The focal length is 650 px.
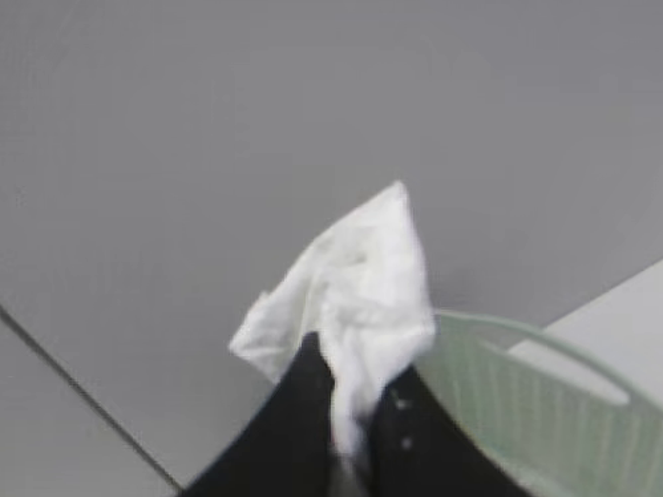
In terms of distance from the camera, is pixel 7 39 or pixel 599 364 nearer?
pixel 7 39

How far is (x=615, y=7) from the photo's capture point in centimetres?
30.4

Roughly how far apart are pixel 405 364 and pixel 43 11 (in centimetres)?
19.0

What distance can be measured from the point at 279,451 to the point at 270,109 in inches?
8.14

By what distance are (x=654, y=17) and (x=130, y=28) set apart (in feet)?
0.810

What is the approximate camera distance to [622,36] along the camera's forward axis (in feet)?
1.030

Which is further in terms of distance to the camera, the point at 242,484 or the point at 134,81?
the point at 134,81

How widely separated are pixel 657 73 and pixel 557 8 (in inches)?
3.14

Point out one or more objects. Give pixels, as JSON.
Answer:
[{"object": "pale green basket", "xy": [574, 375]}]

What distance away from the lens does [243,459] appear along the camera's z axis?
7.9cm

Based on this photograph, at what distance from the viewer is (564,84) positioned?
0.317 metres

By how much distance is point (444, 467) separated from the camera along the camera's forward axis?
0.253ft

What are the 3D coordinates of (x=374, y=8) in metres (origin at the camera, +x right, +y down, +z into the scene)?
(0.017, -0.098, 0.262)

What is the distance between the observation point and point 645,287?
366 mm

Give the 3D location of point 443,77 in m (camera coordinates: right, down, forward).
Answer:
(0.050, -0.077, 0.291)

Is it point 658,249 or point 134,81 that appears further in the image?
point 658,249

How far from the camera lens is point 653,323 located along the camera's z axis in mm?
350

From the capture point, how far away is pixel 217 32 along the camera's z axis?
0.805 feet
